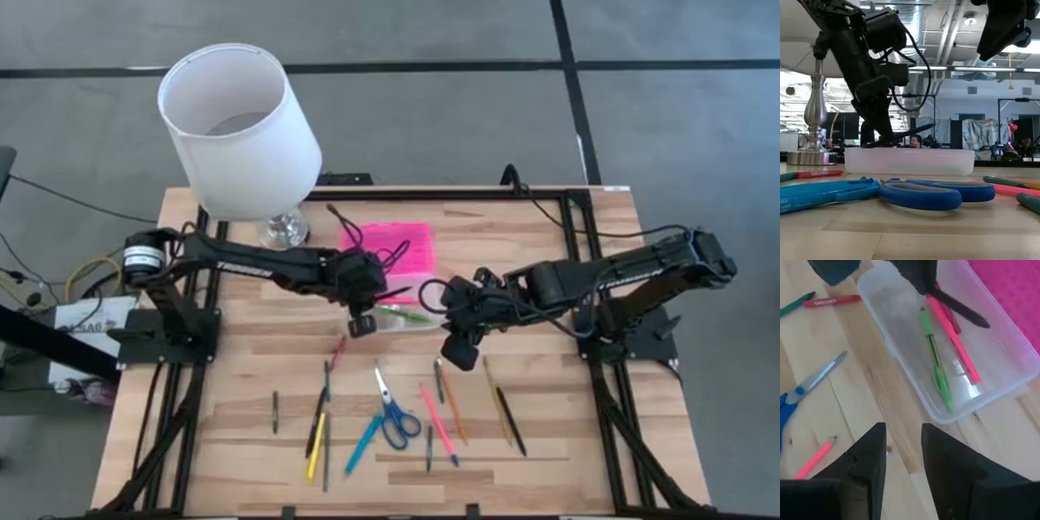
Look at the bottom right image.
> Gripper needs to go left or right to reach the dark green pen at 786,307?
Left, judging by the image.
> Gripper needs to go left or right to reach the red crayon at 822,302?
Left, judging by the image.
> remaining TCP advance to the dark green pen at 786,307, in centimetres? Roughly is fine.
Looks like 26 centimetres.
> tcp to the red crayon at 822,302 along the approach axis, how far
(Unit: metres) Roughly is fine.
The red crayon at 822,302 is 0.26 metres ahead.
